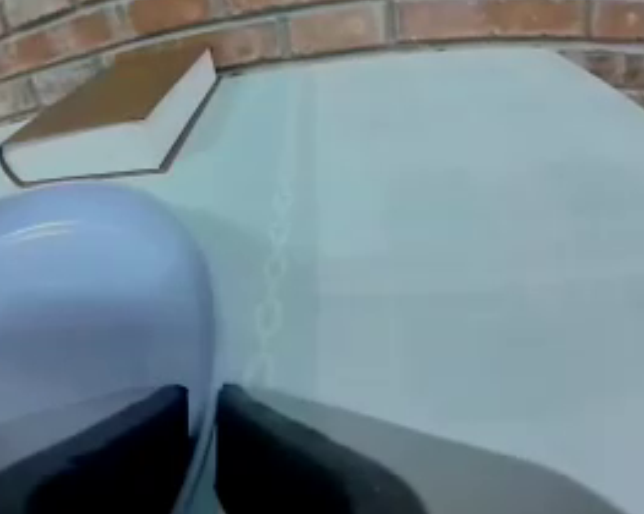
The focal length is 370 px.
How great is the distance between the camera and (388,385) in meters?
0.134

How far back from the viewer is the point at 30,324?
5.50 inches

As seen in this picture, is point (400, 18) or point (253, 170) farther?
point (400, 18)

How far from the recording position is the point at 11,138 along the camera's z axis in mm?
235

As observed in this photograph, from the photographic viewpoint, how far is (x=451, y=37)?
1.311ft

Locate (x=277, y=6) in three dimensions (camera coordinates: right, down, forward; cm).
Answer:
(-3.4, -27.9, 36.0)

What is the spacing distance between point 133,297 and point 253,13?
367 mm

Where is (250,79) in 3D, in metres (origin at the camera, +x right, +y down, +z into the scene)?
(-0.072, -0.201, 0.385)

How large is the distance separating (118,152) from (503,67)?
37.5cm

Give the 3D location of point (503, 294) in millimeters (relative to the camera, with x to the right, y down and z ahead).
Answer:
(75, 16, 158)

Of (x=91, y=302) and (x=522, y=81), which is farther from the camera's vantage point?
(x=522, y=81)

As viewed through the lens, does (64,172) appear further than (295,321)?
Yes

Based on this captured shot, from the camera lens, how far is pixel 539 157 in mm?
228

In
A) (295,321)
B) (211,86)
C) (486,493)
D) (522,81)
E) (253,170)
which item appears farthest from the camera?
(211,86)

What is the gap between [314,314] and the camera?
157 mm

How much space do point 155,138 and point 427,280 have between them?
0.665 ft

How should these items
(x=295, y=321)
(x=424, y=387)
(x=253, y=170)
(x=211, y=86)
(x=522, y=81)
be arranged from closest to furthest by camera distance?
(x=424, y=387) < (x=295, y=321) < (x=253, y=170) < (x=522, y=81) < (x=211, y=86)

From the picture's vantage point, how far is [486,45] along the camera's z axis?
405 millimetres

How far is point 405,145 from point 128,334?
0.676ft

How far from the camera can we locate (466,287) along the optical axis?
6.40 inches

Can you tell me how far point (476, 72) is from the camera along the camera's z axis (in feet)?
1.135

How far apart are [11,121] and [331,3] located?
51.2 centimetres

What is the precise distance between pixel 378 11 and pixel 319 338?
0.384m
